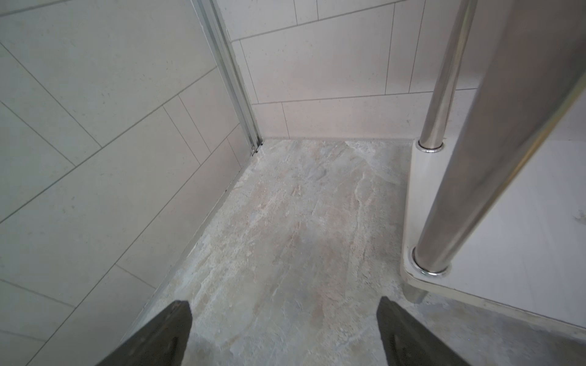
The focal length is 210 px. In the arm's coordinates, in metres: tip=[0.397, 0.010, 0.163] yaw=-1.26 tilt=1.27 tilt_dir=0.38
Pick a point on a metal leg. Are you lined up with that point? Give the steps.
Metal leg: at (503, 139)
Where the gripper would land, going straight down: (321, 362)
Error right in the picture ~ 0.108 m
Error up in the picture ~ 0.049 m
Picture right, in the arm's axes = (cos(yaw), sin(yaw)) = (cos(-1.26), sin(-1.26)) = (0.306, -0.952)
Picture up, in the arm's axes = (-sin(yaw), cos(yaw)) = (0.952, 0.306)
Move = error right * picture right + error up * picture up = 0.108 * (0.306, -0.952) + 0.049 * (0.952, 0.306) = (0.080, -0.088) m
Target = tip + move = (0.397, 0.010) + (0.080, -0.088) = (0.477, -0.078) m
Length of the move = sqrt(0.080**2 + (-0.088)**2) = 0.119 m
Lined up (within 0.02 m)? 0.119 >= 0.02, so no
